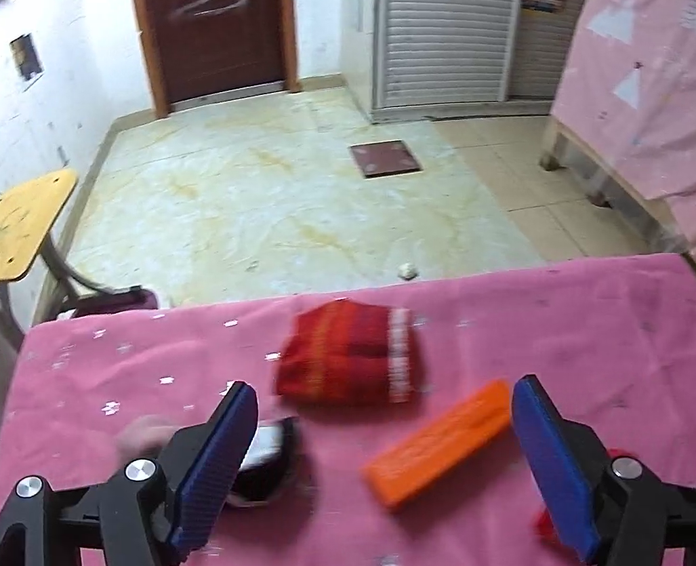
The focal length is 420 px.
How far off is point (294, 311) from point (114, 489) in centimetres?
21.1

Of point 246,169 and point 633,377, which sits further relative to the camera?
point 246,169

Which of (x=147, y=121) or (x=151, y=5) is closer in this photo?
(x=151, y=5)

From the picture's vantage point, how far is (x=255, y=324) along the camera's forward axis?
0.877ft

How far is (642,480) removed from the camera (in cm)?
6.0

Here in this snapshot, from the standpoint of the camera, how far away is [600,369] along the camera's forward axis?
23.6cm

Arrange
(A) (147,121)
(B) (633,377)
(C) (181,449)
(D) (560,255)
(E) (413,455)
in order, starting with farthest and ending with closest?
(A) (147,121)
(D) (560,255)
(B) (633,377)
(E) (413,455)
(C) (181,449)

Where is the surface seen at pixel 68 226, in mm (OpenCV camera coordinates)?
(-1205, -239, 1487)

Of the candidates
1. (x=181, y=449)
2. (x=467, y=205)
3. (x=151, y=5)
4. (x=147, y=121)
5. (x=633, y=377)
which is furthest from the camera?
(x=147, y=121)

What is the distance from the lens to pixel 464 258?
1360 mm

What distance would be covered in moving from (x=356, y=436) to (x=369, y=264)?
1.150 metres

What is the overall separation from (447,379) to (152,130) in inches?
95.05

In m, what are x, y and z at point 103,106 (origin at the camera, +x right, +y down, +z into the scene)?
(-1.444, -1.012, 1.964)

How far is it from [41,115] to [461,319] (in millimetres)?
1796

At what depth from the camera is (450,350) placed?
0.830 ft

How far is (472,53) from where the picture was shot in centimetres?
180.4

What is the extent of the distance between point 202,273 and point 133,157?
41.53 inches

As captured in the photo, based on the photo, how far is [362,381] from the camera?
0.218 m

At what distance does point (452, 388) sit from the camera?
0.235 m

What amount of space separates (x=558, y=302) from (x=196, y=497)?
0.272 metres

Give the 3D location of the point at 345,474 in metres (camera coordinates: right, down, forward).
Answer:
(-0.003, 0.100, 0.202)

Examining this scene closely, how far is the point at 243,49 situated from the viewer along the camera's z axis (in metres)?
2.118

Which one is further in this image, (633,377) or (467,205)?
(467,205)
